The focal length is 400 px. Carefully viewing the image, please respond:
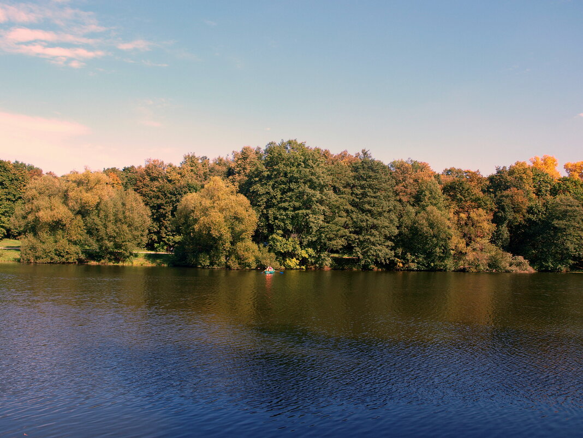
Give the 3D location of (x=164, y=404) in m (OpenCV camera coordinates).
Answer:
(-5.00, 7.31, 15.87)

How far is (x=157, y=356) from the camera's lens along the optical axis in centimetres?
2136

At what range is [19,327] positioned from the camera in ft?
85.5

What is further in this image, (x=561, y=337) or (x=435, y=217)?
(x=435, y=217)

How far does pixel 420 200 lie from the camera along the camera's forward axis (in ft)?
244

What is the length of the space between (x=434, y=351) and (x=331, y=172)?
5349cm

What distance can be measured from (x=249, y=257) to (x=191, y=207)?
43.0 ft

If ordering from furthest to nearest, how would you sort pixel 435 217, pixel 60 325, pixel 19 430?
pixel 435 217, pixel 60 325, pixel 19 430

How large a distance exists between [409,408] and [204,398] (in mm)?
8288

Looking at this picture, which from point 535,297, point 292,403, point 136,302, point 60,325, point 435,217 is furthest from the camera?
point 435,217

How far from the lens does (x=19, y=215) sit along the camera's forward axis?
67.7 meters

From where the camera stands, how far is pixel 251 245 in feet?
219

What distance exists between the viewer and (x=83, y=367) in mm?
19562

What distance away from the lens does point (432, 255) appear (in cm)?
7100

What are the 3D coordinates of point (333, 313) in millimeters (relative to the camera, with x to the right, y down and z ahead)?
(3441, 7682, 32781)

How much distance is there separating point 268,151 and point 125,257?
104 ft

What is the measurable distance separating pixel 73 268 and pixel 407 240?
55.1 metres

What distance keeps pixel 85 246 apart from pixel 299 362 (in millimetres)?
60234

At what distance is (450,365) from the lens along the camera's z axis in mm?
21125

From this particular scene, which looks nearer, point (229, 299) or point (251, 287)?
point (229, 299)

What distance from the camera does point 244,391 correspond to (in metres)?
17.3

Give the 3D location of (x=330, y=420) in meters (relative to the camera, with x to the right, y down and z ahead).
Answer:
(1.45, 7.45, 14.95)

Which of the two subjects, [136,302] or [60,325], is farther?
[136,302]
